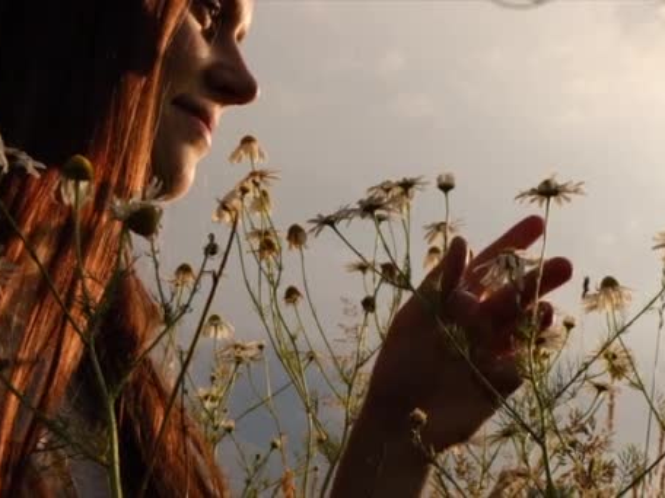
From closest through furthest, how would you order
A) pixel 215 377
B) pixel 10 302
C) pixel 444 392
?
pixel 10 302 < pixel 444 392 < pixel 215 377

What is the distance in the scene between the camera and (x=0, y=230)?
1513 millimetres

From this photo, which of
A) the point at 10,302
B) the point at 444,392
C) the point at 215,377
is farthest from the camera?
the point at 215,377

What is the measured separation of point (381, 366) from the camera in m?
1.88

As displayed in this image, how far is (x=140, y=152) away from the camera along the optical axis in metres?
1.61

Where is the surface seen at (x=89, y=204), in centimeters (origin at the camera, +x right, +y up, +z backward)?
(-35, 6, -153)

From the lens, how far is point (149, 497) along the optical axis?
1836 mm

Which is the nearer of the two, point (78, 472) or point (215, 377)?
point (78, 472)

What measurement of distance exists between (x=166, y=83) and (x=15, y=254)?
1.43ft

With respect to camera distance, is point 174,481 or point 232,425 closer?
point 174,481

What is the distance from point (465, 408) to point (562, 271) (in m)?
0.31

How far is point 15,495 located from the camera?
139 centimetres

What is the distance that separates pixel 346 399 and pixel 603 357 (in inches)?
18.8

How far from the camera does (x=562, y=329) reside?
68.1 inches

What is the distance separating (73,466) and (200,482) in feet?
0.71

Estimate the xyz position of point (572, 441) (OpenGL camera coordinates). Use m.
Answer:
(0.37, -0.30, -1.62)

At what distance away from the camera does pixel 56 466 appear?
1395 millimetres

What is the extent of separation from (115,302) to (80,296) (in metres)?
0.57

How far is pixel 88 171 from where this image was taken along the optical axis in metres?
1.11

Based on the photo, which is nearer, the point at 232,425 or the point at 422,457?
the point at 422,457

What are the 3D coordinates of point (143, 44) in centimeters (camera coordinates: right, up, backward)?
(-29, 31, -162)

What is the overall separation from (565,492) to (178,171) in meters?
0.85

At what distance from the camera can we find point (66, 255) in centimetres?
151
